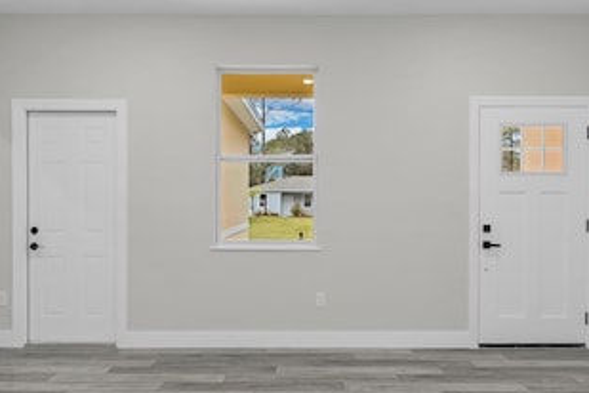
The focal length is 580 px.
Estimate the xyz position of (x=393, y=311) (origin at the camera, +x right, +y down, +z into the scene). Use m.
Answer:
(0.84, 0.98, 4.86)

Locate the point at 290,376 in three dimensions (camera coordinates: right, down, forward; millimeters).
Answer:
(-22, 1249, 4003)

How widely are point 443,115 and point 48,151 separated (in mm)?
3369

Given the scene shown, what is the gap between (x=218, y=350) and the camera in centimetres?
480

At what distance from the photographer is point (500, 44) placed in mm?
4849

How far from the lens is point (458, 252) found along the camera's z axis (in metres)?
4.84

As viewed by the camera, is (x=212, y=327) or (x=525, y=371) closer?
(x=525, y=371)

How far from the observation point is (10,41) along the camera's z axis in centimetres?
499

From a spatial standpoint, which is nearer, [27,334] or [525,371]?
[525,371]

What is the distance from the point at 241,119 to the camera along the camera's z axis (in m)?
5.23

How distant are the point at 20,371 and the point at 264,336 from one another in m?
1.84

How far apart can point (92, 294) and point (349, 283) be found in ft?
7.22

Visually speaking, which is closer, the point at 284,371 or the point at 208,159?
the point at 284,371

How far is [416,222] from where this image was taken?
4.87 meters

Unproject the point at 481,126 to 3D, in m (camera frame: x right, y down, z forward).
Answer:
(1.59, -0.59, 4.87)

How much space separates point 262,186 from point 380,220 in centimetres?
107

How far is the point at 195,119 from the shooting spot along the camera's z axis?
4.95 meters

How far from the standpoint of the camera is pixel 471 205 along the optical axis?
4839 millimetres

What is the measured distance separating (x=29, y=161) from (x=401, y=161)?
3.16 metres

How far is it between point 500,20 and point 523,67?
445mm

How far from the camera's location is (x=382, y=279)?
4877mm
